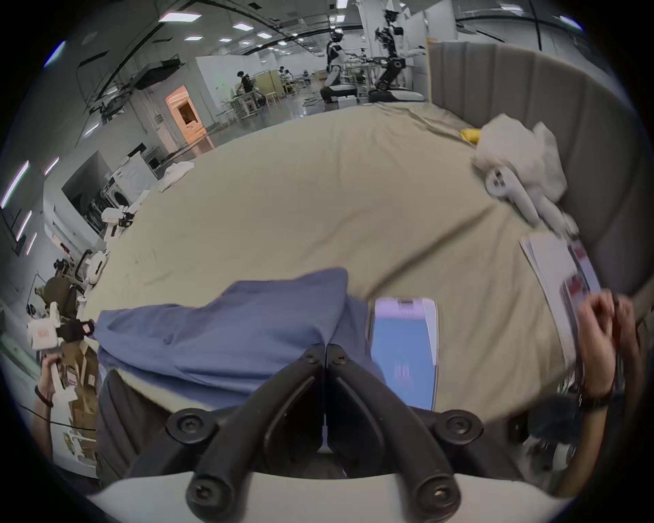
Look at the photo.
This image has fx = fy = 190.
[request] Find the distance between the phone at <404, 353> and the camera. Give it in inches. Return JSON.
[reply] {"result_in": 6.5}
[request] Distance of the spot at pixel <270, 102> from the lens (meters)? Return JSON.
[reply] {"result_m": 4.642}
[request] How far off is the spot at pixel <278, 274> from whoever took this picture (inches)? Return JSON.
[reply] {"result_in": 10.2}
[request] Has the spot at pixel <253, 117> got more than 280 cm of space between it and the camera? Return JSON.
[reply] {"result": true}
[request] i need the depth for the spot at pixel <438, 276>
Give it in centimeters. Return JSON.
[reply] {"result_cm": 20.8}
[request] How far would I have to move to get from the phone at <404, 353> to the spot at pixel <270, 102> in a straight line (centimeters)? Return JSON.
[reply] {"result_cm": 711.0}
